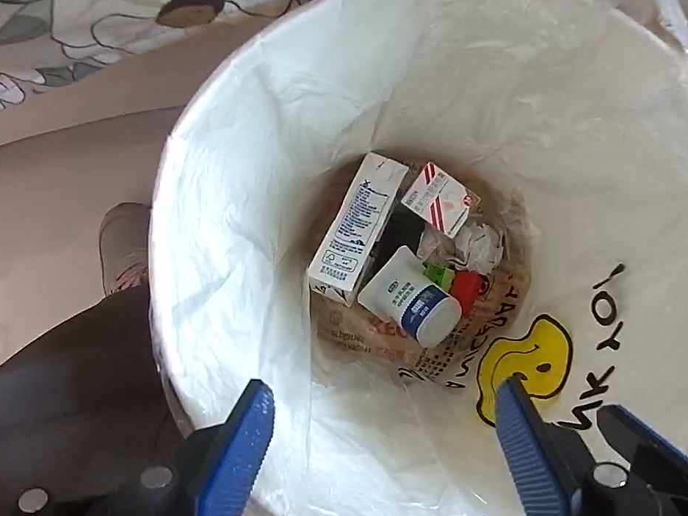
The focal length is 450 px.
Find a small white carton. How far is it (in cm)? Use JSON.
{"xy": [336, 267], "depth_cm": 34.1}
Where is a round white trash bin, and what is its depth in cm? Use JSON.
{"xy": [531, 88], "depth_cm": 21.9}
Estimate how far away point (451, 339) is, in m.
0.389
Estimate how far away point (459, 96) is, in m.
0.254
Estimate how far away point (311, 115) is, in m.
0.214
